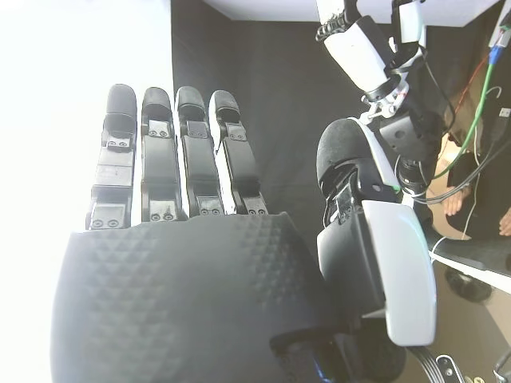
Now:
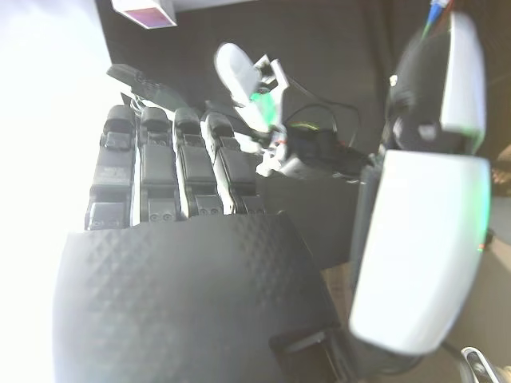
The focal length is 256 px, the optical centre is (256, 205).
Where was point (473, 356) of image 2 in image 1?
[448, 362]
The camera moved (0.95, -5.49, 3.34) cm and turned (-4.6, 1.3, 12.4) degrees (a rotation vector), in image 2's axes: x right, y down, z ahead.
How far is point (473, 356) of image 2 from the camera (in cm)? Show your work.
Match in image 1: (448, 362)
Lens distortion: too large to triangulate
Estimated depth ≈ 24.9 cm
